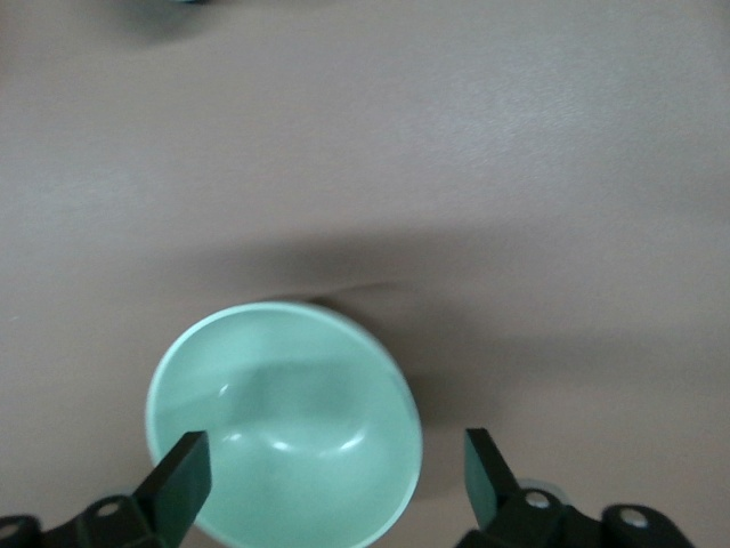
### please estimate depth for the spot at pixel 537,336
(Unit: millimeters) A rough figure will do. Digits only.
235

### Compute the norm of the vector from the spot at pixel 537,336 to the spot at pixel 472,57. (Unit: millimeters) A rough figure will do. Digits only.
146

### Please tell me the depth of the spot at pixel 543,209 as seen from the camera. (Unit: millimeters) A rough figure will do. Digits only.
223

